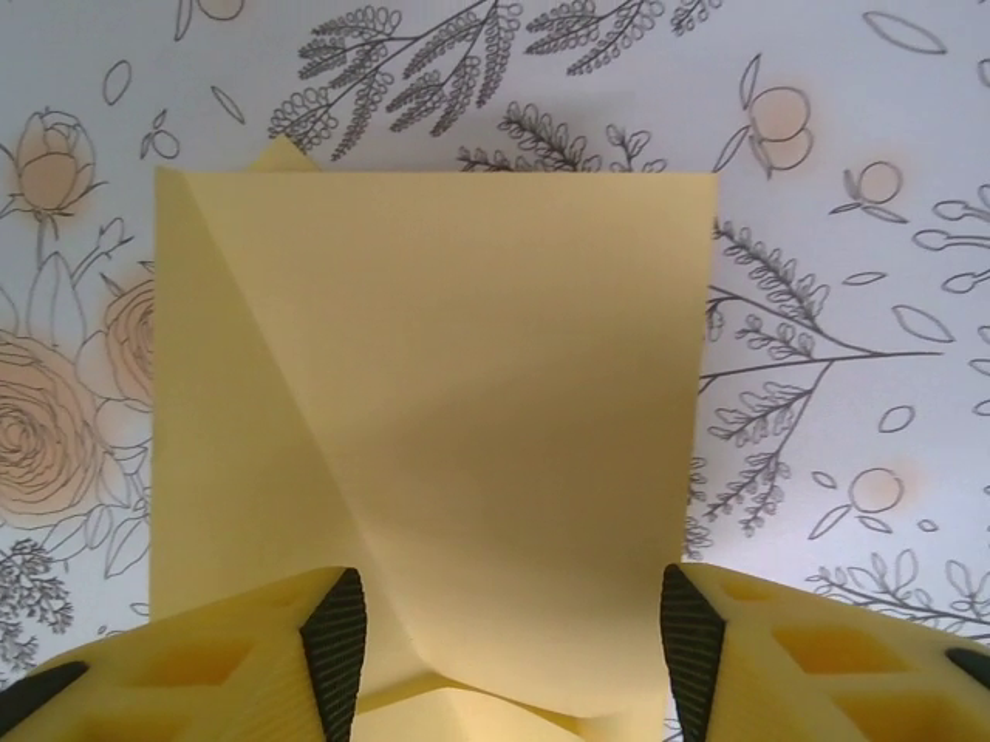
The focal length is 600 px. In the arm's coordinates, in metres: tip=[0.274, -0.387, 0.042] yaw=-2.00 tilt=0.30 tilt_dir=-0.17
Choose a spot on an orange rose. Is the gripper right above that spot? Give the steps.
Orange rose: at (53, 455)
Where the gripper would land: (518, 543)
Offset right in the picture ~ -0.099 m
Offset up in the picture ~ 0.013 m
Picture right, in the arm's axes = (cos(yaw), sin(yaw)) = (cos(-2.00), sin(-2.00)) = (-0.416, -0.909)
Picture up, in the arm's axes = (-sin(yaw), cos(yaw)) = (0.909, -0.416)
Move = offset right * picture right + offset up * picture up = -0.099 * (-0.416, -0.909) + 0.013 * (0.909, -0.416) = (0.053, 0.085) m
New position = tip + move = (0.274, -0.387) + (0.053, 0.085) = (0.327, -0.302) m
Length of the move = sqrt(0.053**2 + 0.085**2) = 0.100 m
Lined up (within 0.02 m)? 0.100 >= 0.02, so no
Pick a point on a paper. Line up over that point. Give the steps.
Paper: at (486, 364)
Where the gripper would land: (518, 543)
Offset right in the picture ~ -0.005 m
Offset up in the picture ~ 0.034 m
Picture right, in the arm's axes = (cos(yaw), sin(yaw)) = (cos(-2.00), sin(-2.00)) = (-0.416, -0.909)
Picture up, in the arm's axes = (-sin(yaw), cos(yaw)) = (0.909, -0.416)
Move = offset right * picture right + offset up * picture up = -0.005 * (-0.416, -0.909) + 0.034 * (0.909, -0.416) = (0.033, -0.010) m
New position = tip + move = (0.274, -0.387) + (0.033, -0.010) = (0.307, -0.397) m
Length of the move = sqrt(0.033**2 + (-0.010)**2) = 0.034 m
Already lined up (within 0.02 m)? 0.034 >= 0.02, so no
